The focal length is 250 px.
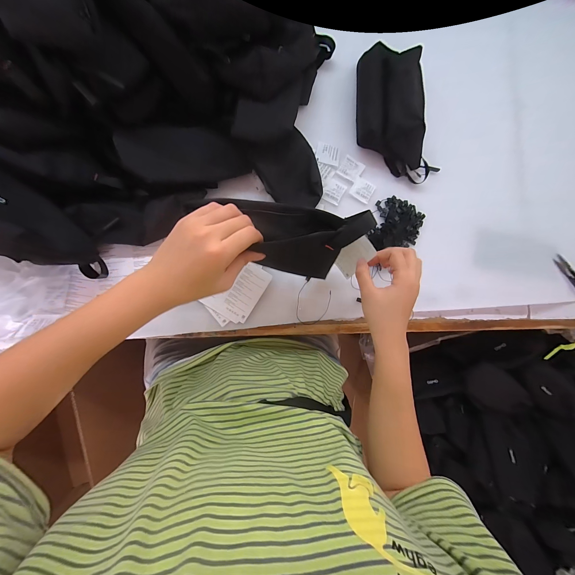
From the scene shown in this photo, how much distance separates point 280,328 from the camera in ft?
1.374

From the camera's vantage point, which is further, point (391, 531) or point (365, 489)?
point (365, 489)

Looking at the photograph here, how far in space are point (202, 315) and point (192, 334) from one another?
0.036m

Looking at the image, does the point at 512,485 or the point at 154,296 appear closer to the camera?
the point at 154,296

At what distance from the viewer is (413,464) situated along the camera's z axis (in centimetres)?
31.1

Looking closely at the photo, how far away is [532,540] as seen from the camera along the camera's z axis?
60.2cm

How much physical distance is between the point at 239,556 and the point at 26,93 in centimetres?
50.7

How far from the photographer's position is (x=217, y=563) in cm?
16.5

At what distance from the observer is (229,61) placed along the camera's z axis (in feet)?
1.056

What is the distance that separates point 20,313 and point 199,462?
32.1 cm

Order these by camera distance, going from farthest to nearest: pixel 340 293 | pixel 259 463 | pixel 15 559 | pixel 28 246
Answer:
pixel 340 293, pixel 28 246, pixel 259 463, pixel 15 559

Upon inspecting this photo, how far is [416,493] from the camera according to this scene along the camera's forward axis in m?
0.275

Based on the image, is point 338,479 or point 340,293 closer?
point 338,479

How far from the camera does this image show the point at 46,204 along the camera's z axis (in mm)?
310

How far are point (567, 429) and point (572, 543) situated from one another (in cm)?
29.0

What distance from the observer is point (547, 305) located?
1.554 ft

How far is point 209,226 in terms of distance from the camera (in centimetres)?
22.8

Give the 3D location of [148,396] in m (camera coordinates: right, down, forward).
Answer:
(-0.229, 0.179, 0.408)

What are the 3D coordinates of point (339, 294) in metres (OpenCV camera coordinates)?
(0.088, 0.012, 0.424)

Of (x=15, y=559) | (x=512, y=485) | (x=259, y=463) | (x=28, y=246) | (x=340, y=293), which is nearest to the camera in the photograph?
(x=15, y=559)

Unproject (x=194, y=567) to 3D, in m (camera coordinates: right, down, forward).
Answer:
(-0.060, 0.180, 0.159)

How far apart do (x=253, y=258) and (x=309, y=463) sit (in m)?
0.219

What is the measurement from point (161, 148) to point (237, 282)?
22.6cm
